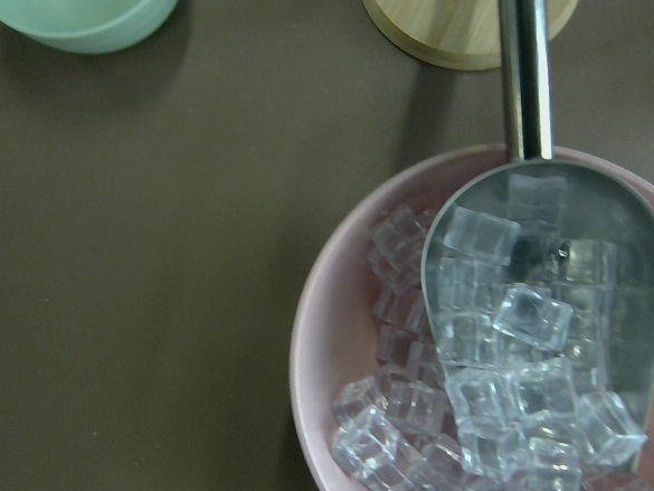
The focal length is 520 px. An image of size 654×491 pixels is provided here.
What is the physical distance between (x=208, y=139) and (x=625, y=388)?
0.904 feet

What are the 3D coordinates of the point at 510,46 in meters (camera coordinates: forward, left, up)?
(0.210, -0.075, 0.081)

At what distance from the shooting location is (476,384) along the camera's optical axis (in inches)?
8.79

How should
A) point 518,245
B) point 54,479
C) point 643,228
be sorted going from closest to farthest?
1. point 643,228
2. point 518,245
3. point 54,479

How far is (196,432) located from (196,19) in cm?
27.3

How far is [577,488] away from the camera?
0.696ft

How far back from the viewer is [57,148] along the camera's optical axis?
350mm

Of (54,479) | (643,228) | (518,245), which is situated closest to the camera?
(643,228)

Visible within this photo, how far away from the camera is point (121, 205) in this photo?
0.34 m

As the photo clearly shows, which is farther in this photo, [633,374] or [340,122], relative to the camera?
[340,122]

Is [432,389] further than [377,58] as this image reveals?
No

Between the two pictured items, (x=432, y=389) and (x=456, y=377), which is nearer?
(x=456, y=377)

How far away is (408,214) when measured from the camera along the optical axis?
258 mm

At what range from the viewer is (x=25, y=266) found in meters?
0.34

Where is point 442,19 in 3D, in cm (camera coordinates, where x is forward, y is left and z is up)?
(33.7, -7.5, 14.7)

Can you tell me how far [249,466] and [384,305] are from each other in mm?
127

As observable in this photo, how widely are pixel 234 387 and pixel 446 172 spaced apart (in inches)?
7.21

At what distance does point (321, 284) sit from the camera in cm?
23.1

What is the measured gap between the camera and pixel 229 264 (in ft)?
1.08

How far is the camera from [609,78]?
0.33 m

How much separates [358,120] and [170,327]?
18.0cm

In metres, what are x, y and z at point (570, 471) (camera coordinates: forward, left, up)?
(0.211, -0.100, -0.093)

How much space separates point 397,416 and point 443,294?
2.70 inches
